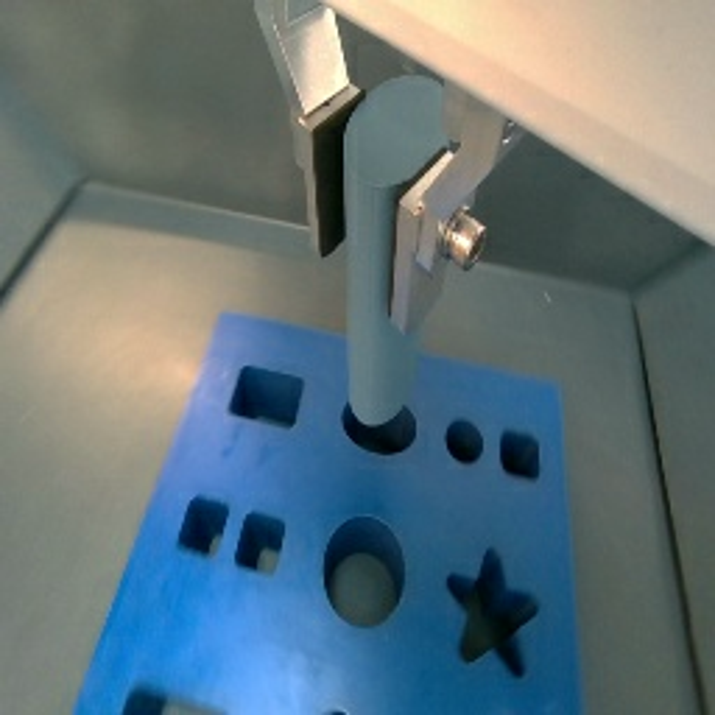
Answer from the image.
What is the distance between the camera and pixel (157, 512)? approximately 9.3in
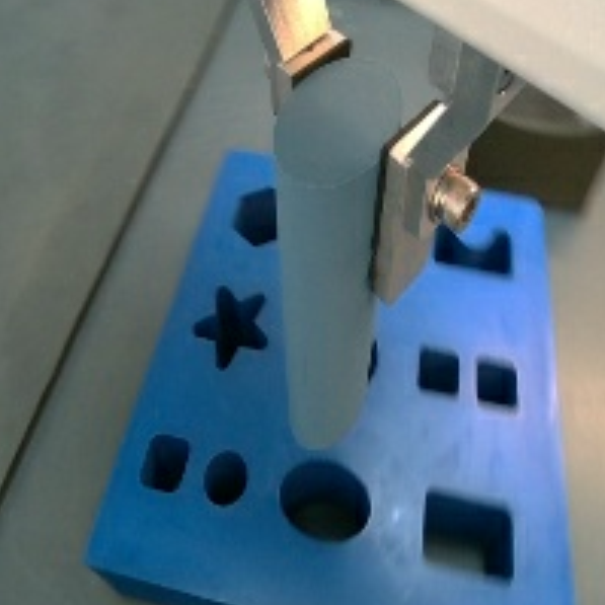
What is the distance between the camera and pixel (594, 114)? approximately 2.5in
